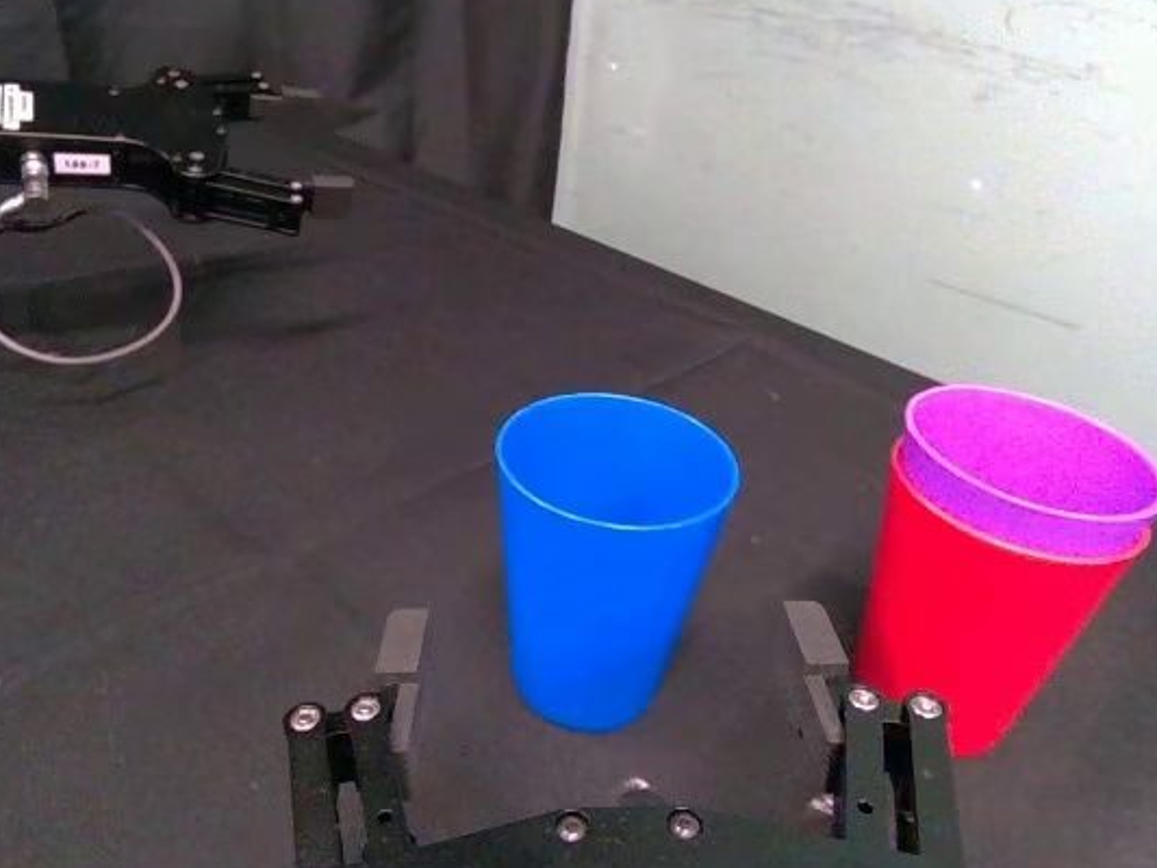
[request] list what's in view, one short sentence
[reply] A blue cup, a purple cup nested in a red cup, a second black robot arm with a cable, a pale panel, dark cloth and the gripper's own fingers.
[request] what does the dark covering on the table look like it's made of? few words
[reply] Dark woven fabric
[request] Would a 30 mm slot accommodate the blue cup at 613,556 widthwise? Answer yes or no.
[reply] no
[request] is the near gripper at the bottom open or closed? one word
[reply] Open
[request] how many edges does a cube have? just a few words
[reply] Twelve edges
[request] depth of the blue cup at 613,556
[millimetres] Number only.
[reply] 206
[request] how long the blue cup at 613,556 in real life
[millimetres] Number only.
[reply] 95
